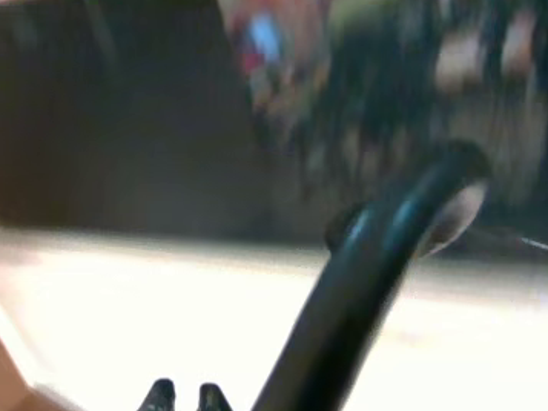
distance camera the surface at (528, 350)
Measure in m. 0.281
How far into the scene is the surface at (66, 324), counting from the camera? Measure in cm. 73.4
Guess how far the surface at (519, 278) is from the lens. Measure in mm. 309
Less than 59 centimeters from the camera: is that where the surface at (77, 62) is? No
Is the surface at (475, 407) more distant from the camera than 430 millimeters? No
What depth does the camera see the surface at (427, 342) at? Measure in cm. 31.9
